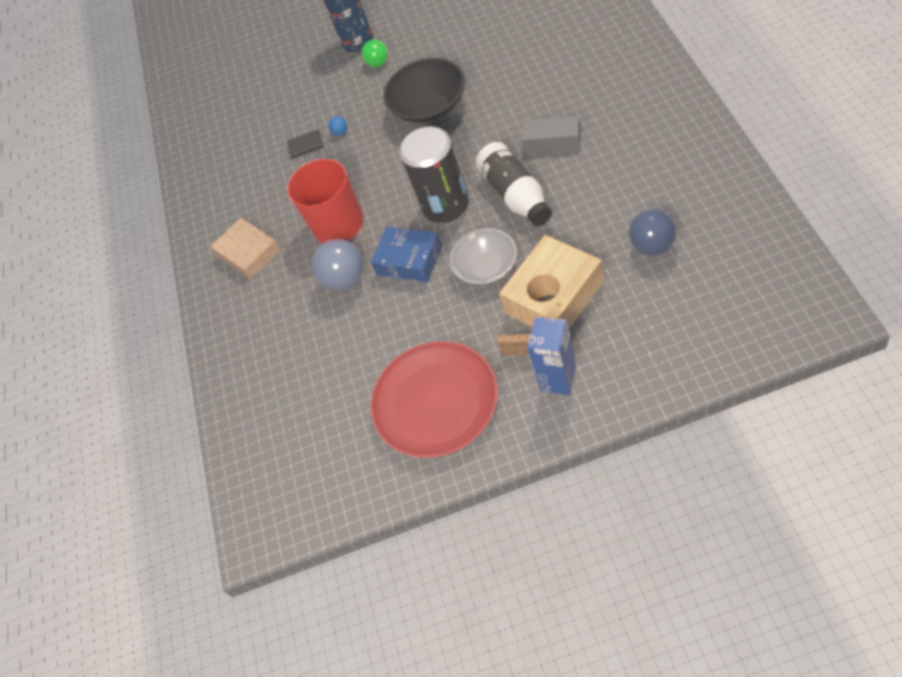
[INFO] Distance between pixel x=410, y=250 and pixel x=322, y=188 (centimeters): 17.9
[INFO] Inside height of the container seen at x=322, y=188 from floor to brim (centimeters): 8.3
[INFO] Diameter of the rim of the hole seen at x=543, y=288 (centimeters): 4.0
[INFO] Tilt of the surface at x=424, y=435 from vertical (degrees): 90
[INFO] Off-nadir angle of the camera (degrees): 34
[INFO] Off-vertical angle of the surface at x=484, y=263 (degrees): 90
